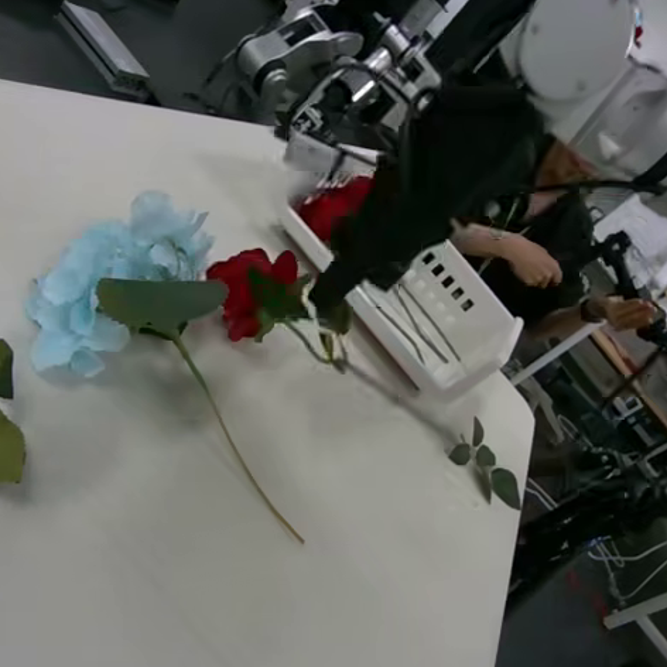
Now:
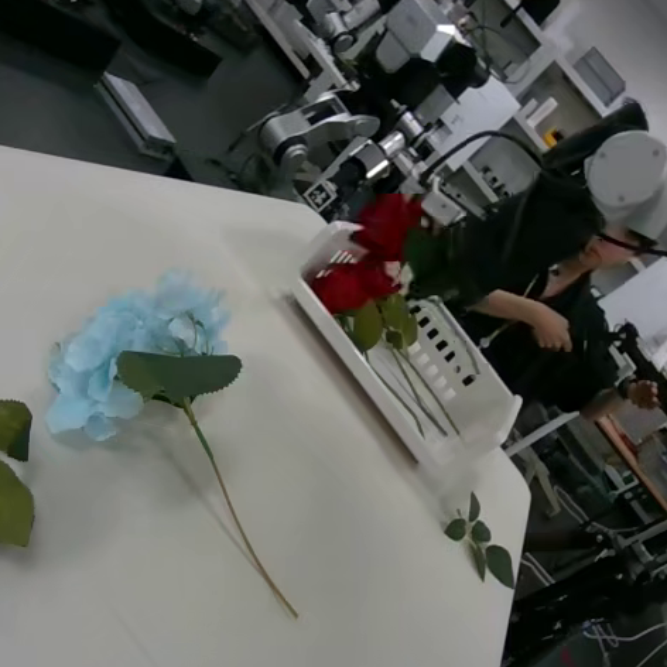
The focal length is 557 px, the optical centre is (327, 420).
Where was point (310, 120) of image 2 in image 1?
[288, 41]
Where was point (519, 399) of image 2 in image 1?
[520, 320]
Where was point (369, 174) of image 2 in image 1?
[355, 98]
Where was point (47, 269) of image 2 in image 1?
[16, 202]
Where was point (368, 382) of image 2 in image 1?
[363, 310]
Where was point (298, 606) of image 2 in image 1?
[304, 533]
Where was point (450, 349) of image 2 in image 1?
[447, 274]
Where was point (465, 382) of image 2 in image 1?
[464, 307]
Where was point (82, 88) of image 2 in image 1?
[43, 20]
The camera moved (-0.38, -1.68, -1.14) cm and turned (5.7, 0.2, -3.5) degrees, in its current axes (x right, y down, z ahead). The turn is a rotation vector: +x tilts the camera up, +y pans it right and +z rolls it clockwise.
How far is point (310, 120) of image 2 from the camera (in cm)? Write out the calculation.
Same point in image 1: (288, 41)
Lens distortion: small
With the camera's turn undone = (288, 41) rotated by (-5.7, -0.2, 3.5) degrees = (309, 115)
Shift in y = 115 - 120 = -5 px, too small to triangulate
Depth by eye ~ 205.0 cm
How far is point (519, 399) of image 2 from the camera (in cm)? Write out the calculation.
Same point in image 1: (520, 320)
Lens distortion: small
With the camera's turn undone = (520, 320) rotated by (-5.7, -0.2, 3.5) degrees = (520, 388)
Shift in y = 388 - 399 = -11 px
Pixels from centre = 388 - 420 = -32 px
Depth = (focal length * move down - pixels from centre * move ahead) / shift = (557 * (-1.68) - (-32) * (-1.14)) / (-11) = (-935.76 - 36.48) / (-11) = -972.24 / (-11) = 88.4 cm
